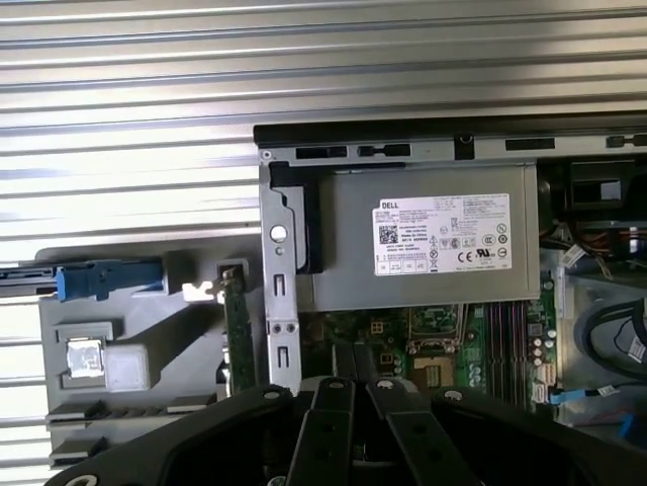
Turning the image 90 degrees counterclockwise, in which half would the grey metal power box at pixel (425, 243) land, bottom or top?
top
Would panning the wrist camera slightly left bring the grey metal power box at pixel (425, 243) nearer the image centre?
no
